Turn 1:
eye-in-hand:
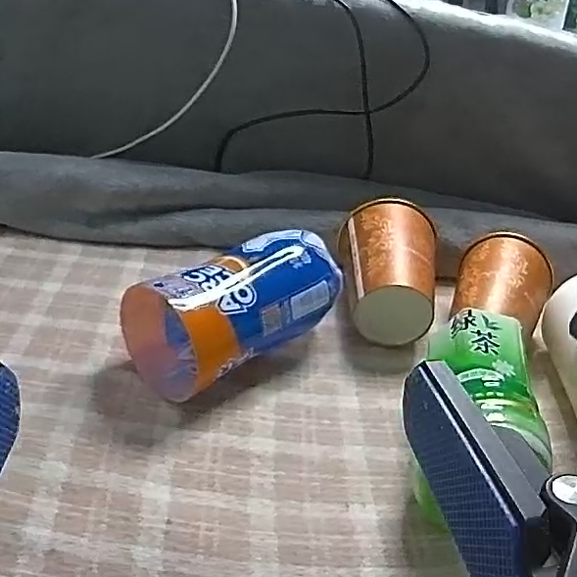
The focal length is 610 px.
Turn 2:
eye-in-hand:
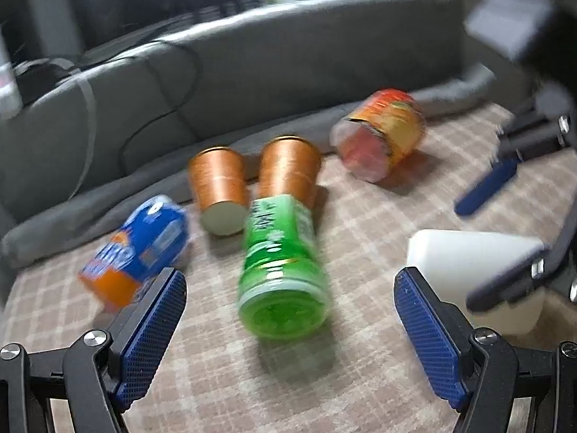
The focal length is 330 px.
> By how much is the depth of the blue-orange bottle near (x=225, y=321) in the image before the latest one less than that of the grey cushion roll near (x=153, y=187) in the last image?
10.1 centimeters
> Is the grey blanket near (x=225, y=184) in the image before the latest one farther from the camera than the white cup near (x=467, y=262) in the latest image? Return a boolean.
True
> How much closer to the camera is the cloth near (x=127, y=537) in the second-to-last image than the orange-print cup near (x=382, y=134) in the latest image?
10.4 centimeters
